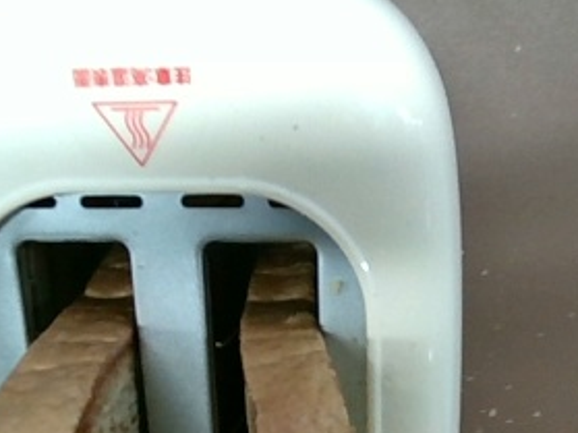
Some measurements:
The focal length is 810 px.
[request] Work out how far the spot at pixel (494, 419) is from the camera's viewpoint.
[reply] Close to 33.7 cm.
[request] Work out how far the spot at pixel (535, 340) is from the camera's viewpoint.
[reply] Close to 32.9 cm.
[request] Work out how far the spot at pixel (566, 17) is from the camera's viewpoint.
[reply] Close to 31.0 cm.
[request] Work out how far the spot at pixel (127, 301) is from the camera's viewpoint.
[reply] Close to 19.5 cm.
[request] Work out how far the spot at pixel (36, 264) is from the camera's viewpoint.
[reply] Close to 19.3 cm.
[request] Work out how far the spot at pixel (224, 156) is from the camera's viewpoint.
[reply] Close to 17.2 cm.
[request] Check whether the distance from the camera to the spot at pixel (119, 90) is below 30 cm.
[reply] Yes.
